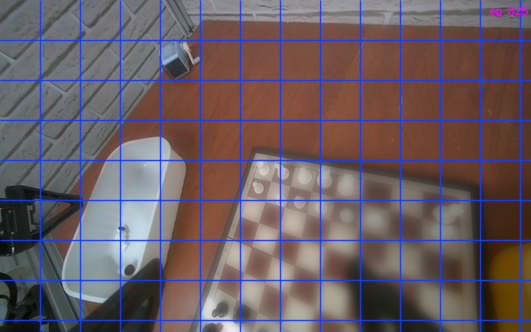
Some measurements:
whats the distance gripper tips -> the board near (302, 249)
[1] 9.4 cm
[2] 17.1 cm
2

